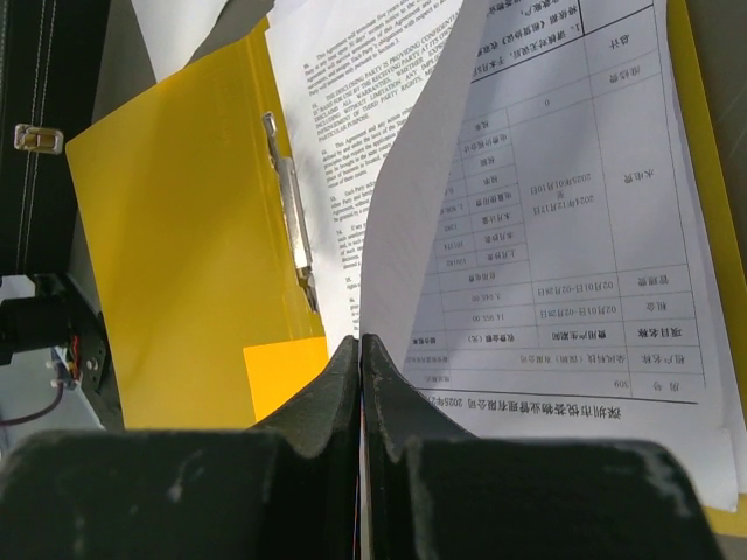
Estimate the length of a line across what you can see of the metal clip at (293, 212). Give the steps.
Physical span ~ 13.1 cm
Opposite edges: (272, 114), (315, 312)
Span in pixels = sqrt((315 - 272)**2 + (312 - 114)**2) = 203 px
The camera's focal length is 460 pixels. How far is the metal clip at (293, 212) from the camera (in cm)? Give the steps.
Depth = focal length * physical span / span in pixels = 460 * 13.1 / 203 = 29.7 cm
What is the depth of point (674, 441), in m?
0.186
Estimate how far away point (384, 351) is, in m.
0.127
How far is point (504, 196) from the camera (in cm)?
22.1
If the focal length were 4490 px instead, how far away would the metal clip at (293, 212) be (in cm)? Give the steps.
Depth = focal length * physical span / span in pixels = 4490 * 13.1 / 203 = 289.7 cm
